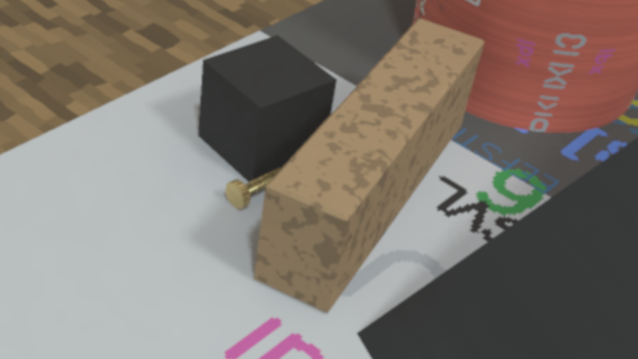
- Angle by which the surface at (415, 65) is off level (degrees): 0°
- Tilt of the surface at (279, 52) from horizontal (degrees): 0°
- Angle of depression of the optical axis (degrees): 39°
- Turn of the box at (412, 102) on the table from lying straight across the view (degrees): 64°
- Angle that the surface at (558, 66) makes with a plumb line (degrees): 3°
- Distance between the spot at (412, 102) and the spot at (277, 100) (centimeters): 3 centimeters
